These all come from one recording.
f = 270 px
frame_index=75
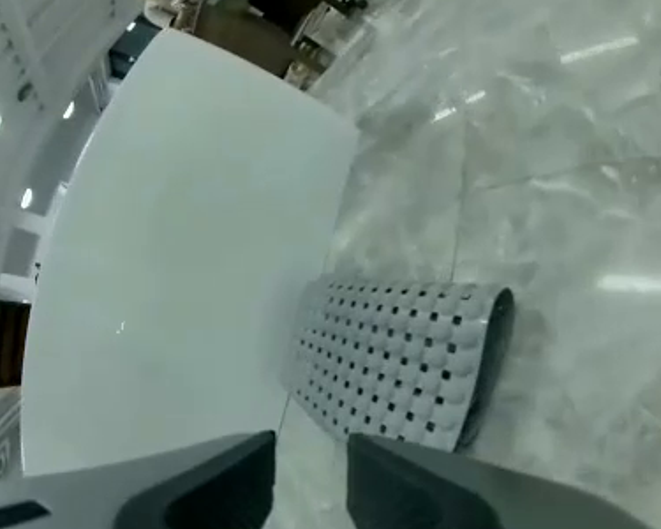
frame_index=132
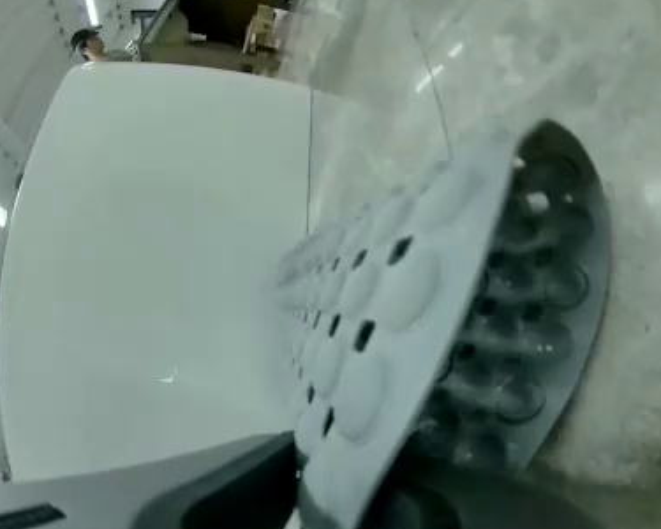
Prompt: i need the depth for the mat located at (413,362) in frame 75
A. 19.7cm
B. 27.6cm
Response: B.

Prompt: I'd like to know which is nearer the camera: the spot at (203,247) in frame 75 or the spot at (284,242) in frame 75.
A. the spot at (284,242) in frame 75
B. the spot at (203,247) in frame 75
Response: B.

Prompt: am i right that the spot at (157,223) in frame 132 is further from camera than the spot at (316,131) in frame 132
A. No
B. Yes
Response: A.

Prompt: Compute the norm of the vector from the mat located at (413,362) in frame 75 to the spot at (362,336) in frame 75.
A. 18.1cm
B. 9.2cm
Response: B.

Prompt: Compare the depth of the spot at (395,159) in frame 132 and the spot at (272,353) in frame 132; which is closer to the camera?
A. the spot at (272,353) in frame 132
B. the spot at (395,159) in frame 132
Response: B.

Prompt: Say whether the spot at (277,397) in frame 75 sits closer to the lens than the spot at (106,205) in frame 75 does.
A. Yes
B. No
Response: B.

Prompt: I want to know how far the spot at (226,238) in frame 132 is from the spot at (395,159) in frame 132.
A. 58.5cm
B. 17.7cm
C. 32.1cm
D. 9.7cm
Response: C.

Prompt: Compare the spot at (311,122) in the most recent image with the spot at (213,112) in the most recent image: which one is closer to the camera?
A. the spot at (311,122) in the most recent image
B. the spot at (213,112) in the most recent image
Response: B.

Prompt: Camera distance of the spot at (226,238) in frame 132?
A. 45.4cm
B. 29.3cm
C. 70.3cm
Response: A.

